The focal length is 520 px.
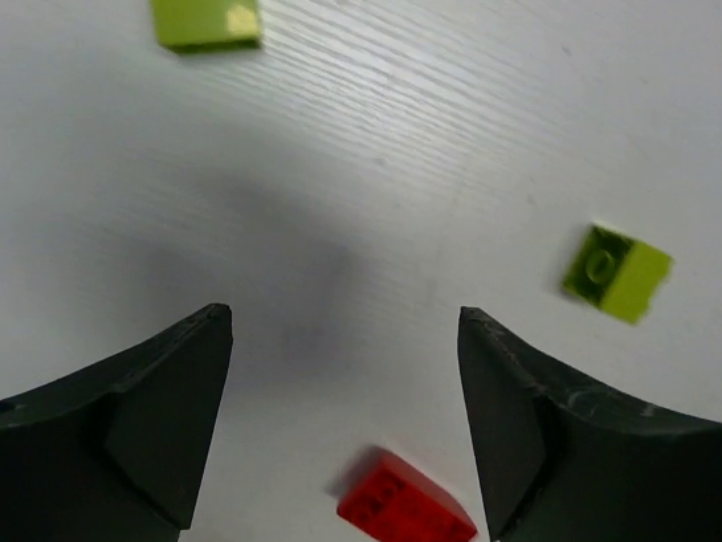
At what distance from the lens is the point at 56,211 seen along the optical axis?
194 millimetres

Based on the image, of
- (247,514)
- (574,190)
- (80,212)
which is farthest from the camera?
(247,514)

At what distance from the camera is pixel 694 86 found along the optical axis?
8.66 inches

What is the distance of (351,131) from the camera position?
203 millimetres

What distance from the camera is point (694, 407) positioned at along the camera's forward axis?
0.892ft

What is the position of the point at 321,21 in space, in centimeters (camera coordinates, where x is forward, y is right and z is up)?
(18.9, -1.5, 9.2)

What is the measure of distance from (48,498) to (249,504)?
19.7cm

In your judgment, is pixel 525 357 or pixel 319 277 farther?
pixel 319 277

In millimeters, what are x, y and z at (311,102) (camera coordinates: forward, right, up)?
(197, -19, 64)

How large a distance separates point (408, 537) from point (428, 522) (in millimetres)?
11

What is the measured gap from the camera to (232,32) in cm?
16.0

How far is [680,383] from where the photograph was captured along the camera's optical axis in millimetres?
266

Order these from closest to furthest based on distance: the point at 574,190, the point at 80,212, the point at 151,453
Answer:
1. the point at 151,453
2. the point at 80,212
3. the point at 574,190

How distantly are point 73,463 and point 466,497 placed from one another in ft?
0.761

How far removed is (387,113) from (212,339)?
116 mm

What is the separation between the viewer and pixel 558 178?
222mm

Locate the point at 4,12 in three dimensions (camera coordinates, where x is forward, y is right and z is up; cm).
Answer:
(17.3, -12.1, 8.8)

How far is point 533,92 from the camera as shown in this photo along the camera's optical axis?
0.209 m

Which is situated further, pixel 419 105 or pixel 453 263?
pixel 453 263

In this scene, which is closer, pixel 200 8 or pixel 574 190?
pixel 200 8

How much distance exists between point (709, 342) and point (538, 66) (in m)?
0.167

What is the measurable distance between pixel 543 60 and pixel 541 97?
1.4 cm

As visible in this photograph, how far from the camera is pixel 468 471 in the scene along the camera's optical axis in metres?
0.260
